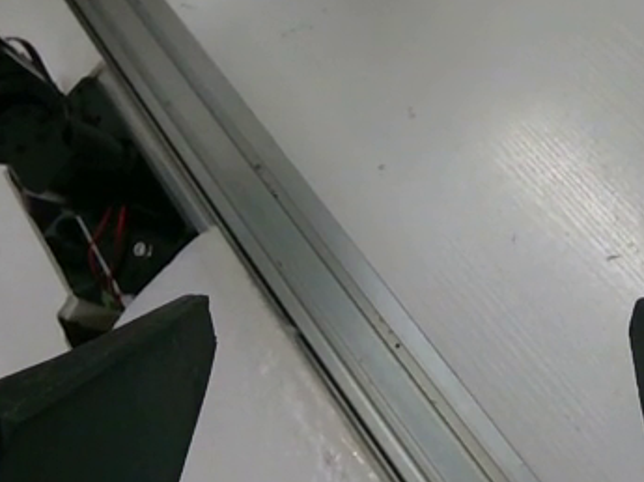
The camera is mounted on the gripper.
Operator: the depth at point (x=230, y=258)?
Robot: About 0.510 meters.
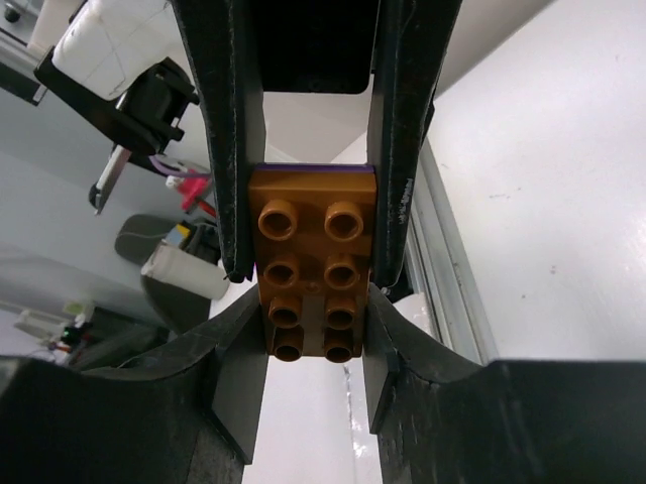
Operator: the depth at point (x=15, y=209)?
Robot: About 2.264 meters.
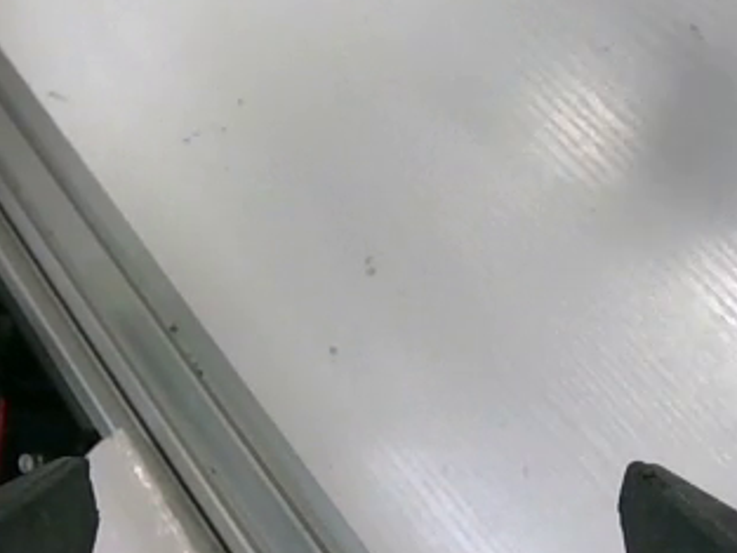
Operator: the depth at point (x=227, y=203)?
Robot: About 0.459 meters.
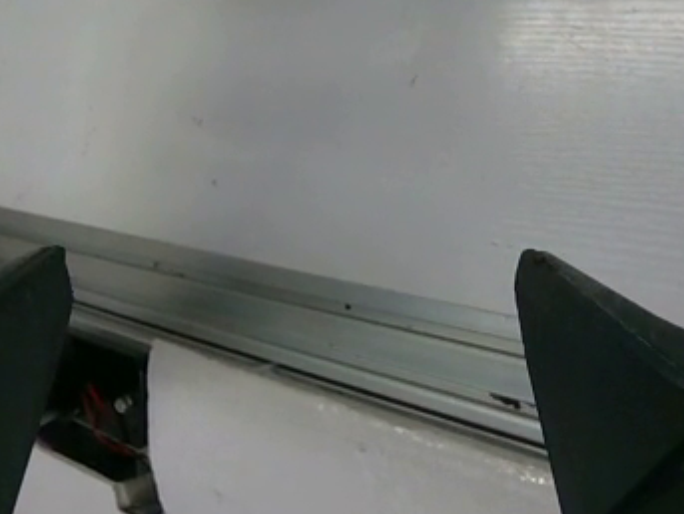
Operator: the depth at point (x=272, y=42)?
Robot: About 0.437 meters.
